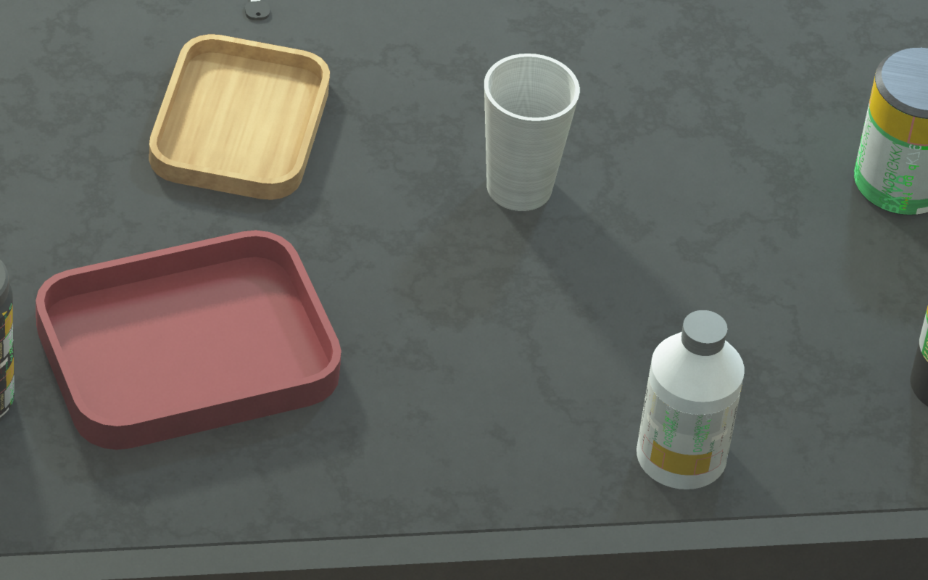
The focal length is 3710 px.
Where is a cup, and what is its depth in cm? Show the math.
Location: (526, 127)
Edge pixels: (531, 54), (531, 209)
Size in the image = 209 - 54 = 155 px
Real size ~ 11.8 cm
Depth = focal length * real size / size in the image = 3710 * 11.8 / 155 = 282.4 cm
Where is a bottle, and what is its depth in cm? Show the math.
Location: (691, 404)
Edge pixels: (646, 390), (737, 408)
Size in the image = sqrt((737 - 646)**2 + (408 - 390)**2) = 93 px
Real size ~ 6.3 cm
Depth = focal length * real size / size in the image = 3710 * 6.3 / 93 = 251.3 cm
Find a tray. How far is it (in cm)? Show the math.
Location: (187, 339)
Edge pixels: (52, 370), (322, 306)
Size in the image = sqrt((322 - 52)**2 + (370 - 306)**2) = 277 px
Real size ~ 19.7 cm
Depth = focal length * real size / size in the image = 3710 * 19.7 / 277 = 263.9 cm
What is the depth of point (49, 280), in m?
2.627
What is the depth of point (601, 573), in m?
2.113
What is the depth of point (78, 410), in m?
2.550
